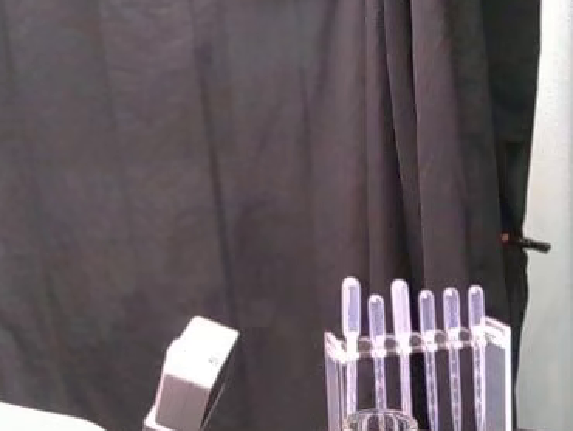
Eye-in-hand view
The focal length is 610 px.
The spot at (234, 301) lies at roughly one hundred nineteen centimetres from the camera.
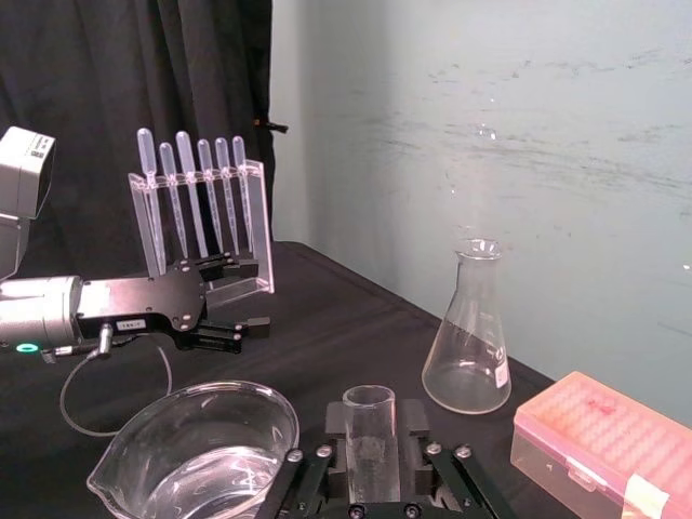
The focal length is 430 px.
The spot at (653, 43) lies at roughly fifty-two centimetres from the camera.
